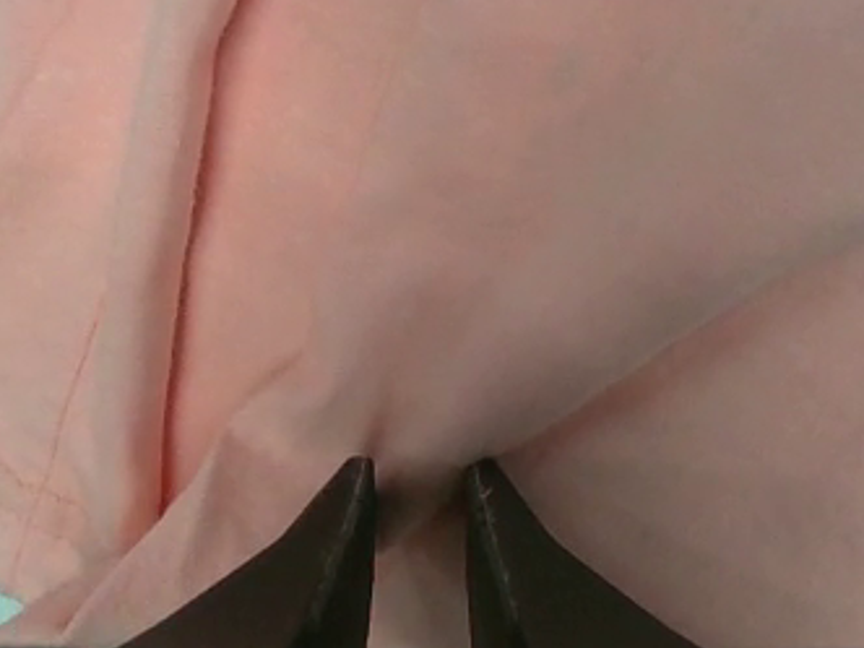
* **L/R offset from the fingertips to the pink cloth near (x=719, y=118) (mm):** 35 to the right
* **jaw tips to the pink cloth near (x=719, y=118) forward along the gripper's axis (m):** 0.016
